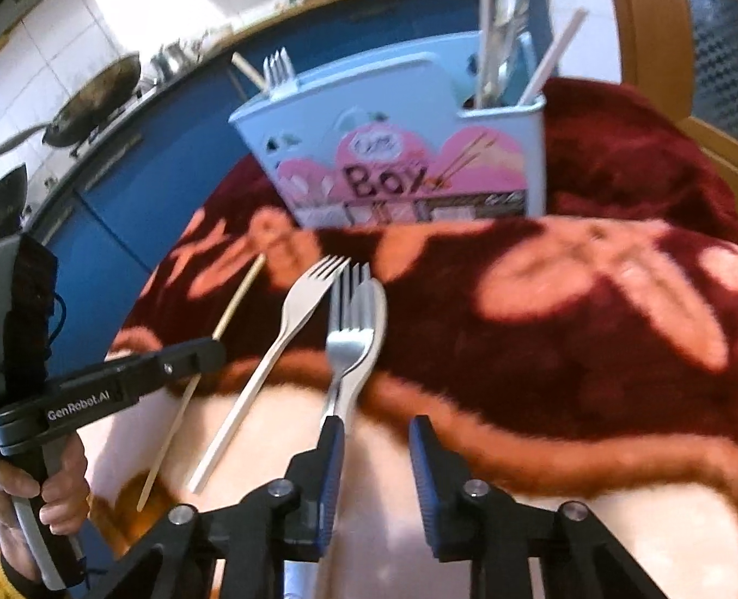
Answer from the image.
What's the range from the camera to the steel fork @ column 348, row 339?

16.5cm

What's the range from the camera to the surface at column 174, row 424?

18.2cm

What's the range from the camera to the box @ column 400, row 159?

18.1cm

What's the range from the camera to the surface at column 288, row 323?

19.1cm

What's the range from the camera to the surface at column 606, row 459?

9.2cm

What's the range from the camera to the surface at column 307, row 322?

19.0cm

